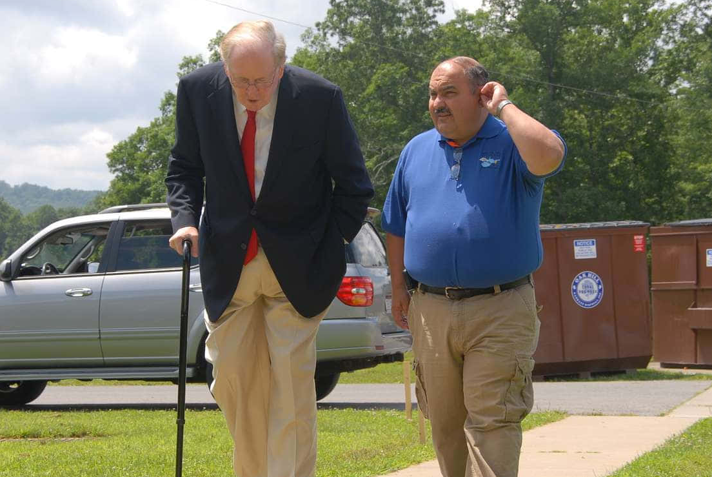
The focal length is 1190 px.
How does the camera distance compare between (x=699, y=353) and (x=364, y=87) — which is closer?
(x=699, y=353)

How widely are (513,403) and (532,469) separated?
2.81 m

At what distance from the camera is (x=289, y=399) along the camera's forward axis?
4878 mm

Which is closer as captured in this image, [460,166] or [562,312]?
[460,166]

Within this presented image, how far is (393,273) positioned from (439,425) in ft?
2.33

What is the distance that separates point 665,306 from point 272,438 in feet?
47.4

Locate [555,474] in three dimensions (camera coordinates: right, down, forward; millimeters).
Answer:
(1168, 1381, 6989)

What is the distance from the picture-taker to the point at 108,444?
8387 millimetres

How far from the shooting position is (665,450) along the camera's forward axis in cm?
787

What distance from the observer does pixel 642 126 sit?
5041 centimetres

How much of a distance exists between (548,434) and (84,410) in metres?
5.16

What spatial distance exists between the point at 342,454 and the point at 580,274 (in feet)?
29.4

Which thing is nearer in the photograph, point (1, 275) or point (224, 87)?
point (224, 87)

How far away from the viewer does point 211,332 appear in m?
5.00

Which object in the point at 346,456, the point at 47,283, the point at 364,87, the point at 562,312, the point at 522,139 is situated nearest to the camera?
the point at 522,139

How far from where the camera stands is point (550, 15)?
49.1 meters

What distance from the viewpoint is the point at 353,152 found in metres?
5.01

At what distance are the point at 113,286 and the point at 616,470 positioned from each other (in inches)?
231

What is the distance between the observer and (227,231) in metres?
4.87

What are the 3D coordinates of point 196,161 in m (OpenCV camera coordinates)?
(-0.69, -0.33, 5.13)

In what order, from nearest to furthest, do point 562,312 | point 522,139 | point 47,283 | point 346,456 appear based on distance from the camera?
point 522,139 < point 346,456 < point 47,283 < point 562,312

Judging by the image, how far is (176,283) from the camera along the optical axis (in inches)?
442

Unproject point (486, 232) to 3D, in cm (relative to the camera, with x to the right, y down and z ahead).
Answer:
(51, -3, 464)
